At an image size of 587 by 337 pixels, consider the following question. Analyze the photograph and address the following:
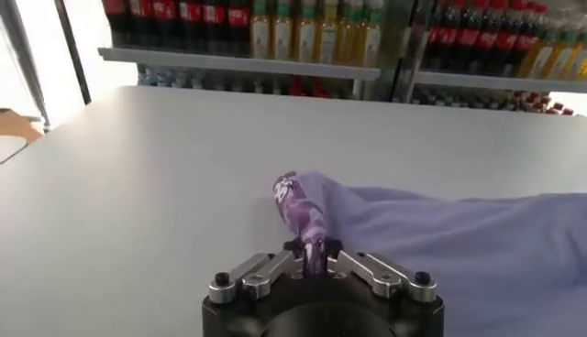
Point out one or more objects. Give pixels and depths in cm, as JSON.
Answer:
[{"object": "T-shirt", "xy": [430, 243], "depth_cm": 24.3}]

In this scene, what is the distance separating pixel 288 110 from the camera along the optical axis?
46.0 centimetres

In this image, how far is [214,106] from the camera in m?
0.446

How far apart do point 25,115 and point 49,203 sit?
1.894 m

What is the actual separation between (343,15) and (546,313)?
958mm

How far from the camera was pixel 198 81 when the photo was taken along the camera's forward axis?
1106mm

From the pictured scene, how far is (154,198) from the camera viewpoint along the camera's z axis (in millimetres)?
271

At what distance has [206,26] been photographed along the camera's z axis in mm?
916

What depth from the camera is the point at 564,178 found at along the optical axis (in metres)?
0.374

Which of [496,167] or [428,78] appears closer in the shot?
[496,167]

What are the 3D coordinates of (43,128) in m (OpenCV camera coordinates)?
(-1.396, -0.250, 1.671)

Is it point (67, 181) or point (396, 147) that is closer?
point (67, 181)

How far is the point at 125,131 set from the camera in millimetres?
364

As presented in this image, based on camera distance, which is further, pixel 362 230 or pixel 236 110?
pixel 236 110

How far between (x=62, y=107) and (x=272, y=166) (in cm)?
183.7

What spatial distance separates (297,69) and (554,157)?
28.95 inches

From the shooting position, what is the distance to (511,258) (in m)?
0.241

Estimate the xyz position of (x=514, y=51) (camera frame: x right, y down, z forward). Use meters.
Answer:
(0.765, -0.422, 1.040)
